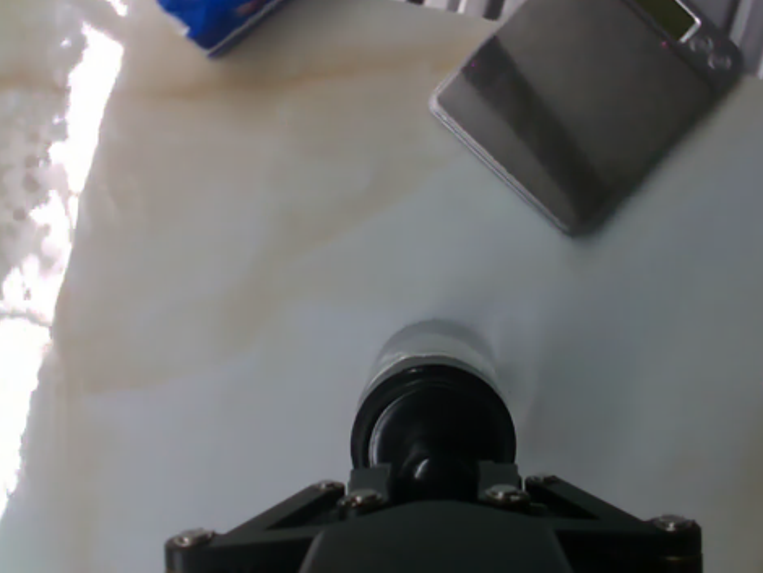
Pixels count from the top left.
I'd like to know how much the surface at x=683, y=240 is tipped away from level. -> around 0°
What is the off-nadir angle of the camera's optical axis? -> around 8°
